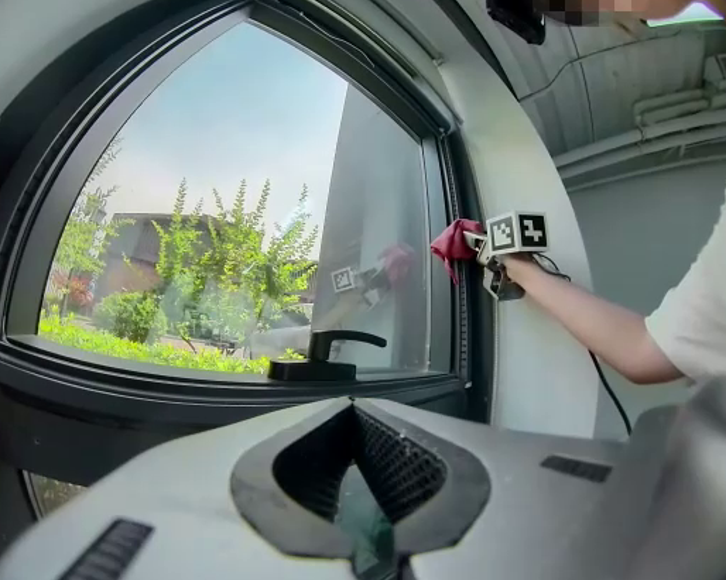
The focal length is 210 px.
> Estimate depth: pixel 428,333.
Approximately 50.3 cm
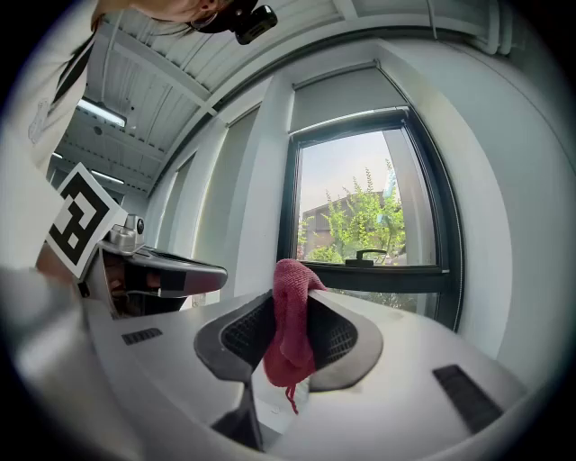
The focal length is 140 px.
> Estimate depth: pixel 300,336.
Approximately 8.5 cm
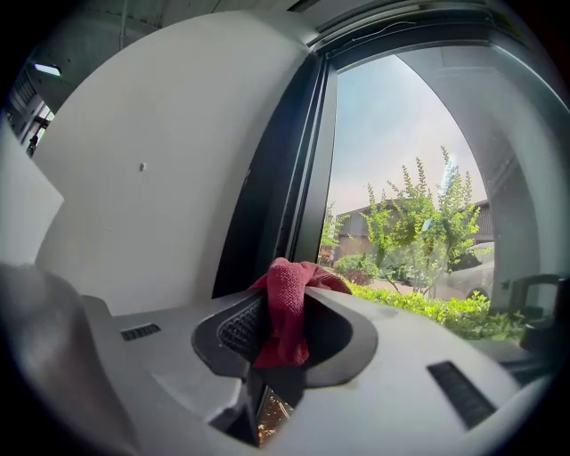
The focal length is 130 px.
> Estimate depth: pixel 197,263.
Approximately 11.9 cm
